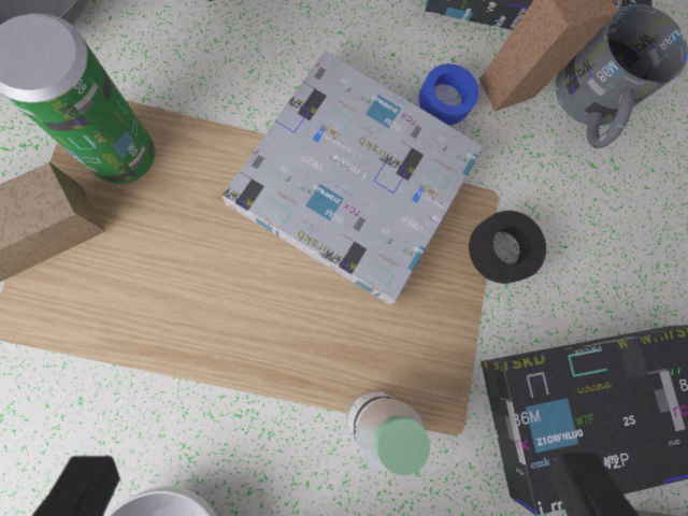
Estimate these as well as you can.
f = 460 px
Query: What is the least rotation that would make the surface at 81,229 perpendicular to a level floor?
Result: about 0 deg
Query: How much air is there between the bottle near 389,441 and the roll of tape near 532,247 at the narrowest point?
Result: about 127mm
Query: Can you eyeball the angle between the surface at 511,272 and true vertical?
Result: about 90 deg
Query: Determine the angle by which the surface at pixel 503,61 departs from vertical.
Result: about 0 deg
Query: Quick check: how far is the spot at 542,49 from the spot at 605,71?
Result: about 73mm
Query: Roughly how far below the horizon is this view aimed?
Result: about 78 deg
